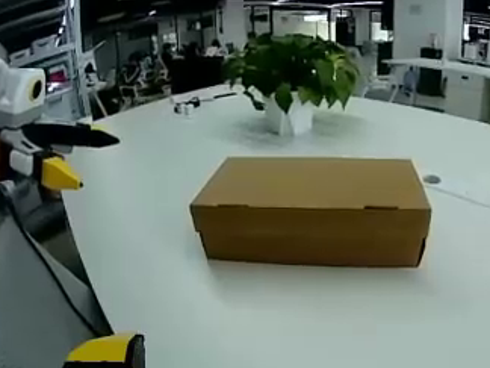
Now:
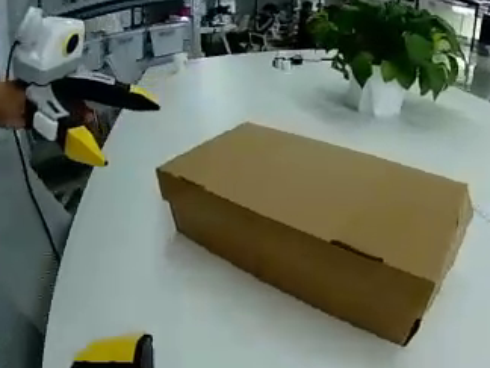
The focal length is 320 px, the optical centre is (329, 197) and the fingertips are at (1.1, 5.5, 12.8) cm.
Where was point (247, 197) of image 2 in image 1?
[288, 202]
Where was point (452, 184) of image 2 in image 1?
[400, 161]
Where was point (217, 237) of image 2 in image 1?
[257, 244]
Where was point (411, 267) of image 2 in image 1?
[414, 207]
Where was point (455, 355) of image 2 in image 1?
[448, 262]
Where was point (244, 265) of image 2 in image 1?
[277, 260]
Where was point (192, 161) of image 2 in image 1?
[215, 191]
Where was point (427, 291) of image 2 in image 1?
[427, 218]
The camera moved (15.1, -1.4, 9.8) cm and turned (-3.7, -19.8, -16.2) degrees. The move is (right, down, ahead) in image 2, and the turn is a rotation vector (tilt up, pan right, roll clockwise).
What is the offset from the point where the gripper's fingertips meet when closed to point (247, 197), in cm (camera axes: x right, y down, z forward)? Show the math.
In image 1: (288, 202)
Lens distortion: small
Without the rotation = (288, 202) rotated by (3.7, 19.8, 16.2) degrees = (402, 185)
Parallax in x = 402 - 247 = 155 px
Pixels from centre = 402 - 329 = 73 px
Depth = (focal length · move right - pixels from centre · move ahead) / parallax = (320 · 15.1 - 73 · 9.8) / 155 = (4832 - 715.4) / 155 = 4116.6 / 155 = 26.6 cm
Right of the camera ≈ -7.0 cm
Down from the camera ≈ 0.0 cm
Offset = (right, down, depth) - fingertips = (-7.0, 0.0, 26.6) - (1.1, 5.5, 12.8) = (-8.1, -5.5, 13.8) cm
Would closing now pinch that exact spot? no
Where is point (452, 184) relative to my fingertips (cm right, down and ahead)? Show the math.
In image 1: (400, 161)
Lens distortion: small
Without the rotation = (400, 161) rotated by (3.7, 19.8, 16.2) degrees = (543, 175)
Parallax in x = 543 - 452 = 91 px
Pixels from centre = 543 - 329 = 214 px
Depth = (focal length · move right - pixels from centre · move ahead) / parallax = (320 · 15.1 - 214 · 9.8) / 91 = (4832 - 2097.2) / 91 = 2734.8 / 91 = 30.1 cm
Right of the camera ≈ 12.2 cm
Down from the camera ≈ -1.3 cm
Offset = (right, down, depth) - fingertips = (12.2, -1.3, 30.1) - (1.1, 5.5, 12.8) = (11.1, -6.8, 17.3) cm
Would closing now pinch that exact spot? no
